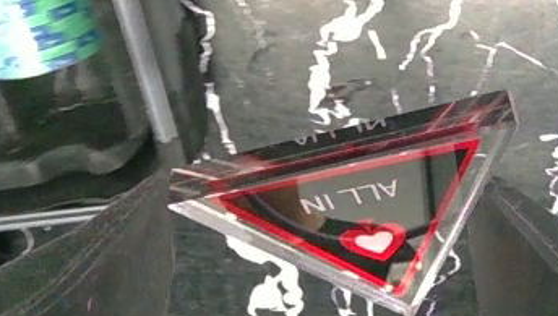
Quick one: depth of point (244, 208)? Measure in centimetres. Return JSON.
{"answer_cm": 14.8}
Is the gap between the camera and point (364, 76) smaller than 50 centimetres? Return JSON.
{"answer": true}
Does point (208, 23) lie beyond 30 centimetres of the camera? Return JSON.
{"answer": false}
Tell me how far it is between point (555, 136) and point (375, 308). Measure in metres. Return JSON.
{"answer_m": 0.108}
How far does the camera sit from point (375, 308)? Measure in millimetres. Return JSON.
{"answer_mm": 306}
